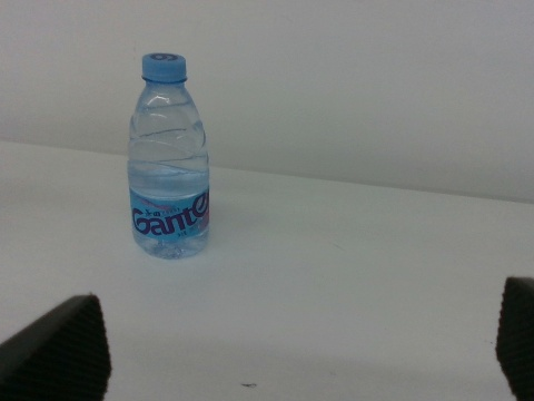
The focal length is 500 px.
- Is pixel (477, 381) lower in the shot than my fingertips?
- Yes.
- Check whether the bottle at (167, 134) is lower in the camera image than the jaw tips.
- No.
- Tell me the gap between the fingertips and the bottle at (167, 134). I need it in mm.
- 289 millimeters.
